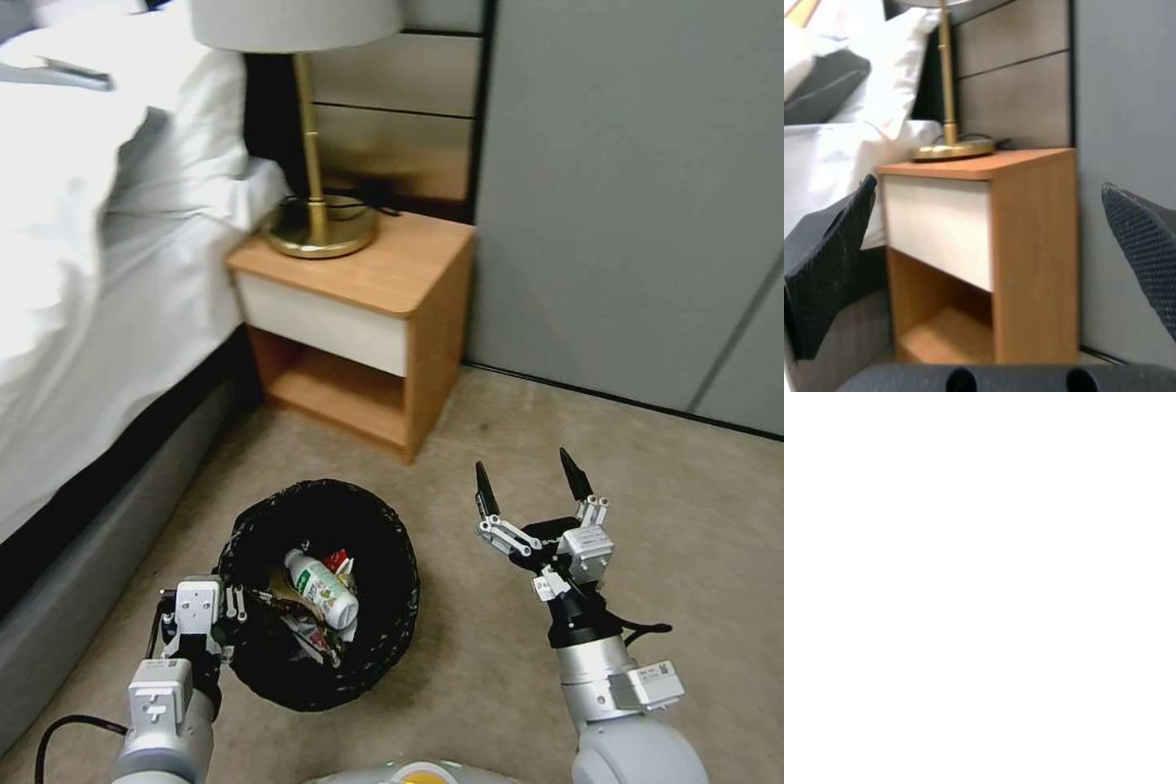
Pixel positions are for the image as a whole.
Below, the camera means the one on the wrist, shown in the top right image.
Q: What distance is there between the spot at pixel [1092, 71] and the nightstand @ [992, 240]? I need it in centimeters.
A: 42.4 cm
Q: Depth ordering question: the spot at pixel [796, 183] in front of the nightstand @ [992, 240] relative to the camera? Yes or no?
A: no
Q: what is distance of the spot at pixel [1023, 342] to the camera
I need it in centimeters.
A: 52.0 cm
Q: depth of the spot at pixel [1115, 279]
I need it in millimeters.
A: 690 mm
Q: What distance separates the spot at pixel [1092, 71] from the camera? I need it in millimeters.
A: 645 mm
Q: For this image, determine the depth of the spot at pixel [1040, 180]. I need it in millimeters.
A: 537 mm
